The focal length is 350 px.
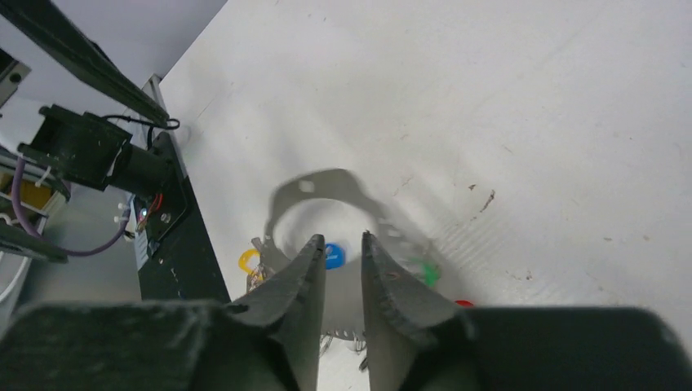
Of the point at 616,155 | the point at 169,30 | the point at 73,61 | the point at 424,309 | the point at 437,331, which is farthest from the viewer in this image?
the point at 169,30

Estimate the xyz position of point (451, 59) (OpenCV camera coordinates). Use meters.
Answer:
(0.090, -0.119, 0.300)

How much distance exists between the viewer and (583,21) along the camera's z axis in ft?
0.81

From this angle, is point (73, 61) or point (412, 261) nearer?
point (73, 61)

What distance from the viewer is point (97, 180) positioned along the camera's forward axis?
16.38 inches

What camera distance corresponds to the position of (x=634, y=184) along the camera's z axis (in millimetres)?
195

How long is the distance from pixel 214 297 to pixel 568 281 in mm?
309

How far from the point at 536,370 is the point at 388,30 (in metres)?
0.38

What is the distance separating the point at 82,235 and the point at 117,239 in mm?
127

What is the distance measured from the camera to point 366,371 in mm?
241

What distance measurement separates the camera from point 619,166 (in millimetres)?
202

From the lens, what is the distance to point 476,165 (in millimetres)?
252

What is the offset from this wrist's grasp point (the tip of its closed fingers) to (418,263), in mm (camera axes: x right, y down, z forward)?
(52, 28, 99)

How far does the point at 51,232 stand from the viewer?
672 mm

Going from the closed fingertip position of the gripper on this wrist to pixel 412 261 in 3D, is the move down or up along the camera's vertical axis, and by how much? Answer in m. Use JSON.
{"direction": "down", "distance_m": 0.027}

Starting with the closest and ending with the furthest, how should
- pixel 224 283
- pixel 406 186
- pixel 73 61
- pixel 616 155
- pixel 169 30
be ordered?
pixel 73 61 < pixel 616 155 < pixel 406 186 < pixel 224 283 < pixel 169 30

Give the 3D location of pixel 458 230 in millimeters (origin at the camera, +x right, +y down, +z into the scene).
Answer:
(77, 22, 242)

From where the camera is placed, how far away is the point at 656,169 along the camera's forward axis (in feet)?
0.63

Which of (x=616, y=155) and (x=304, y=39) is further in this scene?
(x=304, y=39)

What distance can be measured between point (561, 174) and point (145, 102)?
25.0cm

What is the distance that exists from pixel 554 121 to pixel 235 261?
30.4 centimetres

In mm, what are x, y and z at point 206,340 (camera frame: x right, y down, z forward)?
(-12, 13, 31)

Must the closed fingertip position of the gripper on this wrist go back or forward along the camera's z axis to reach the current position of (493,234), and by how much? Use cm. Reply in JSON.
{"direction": "forward", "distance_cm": 7.8}

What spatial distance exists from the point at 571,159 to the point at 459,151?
0.07 m

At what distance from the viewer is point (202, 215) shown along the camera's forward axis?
0.42 meters

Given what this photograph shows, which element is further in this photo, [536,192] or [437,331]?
[536,192]

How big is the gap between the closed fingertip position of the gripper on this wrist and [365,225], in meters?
0.14
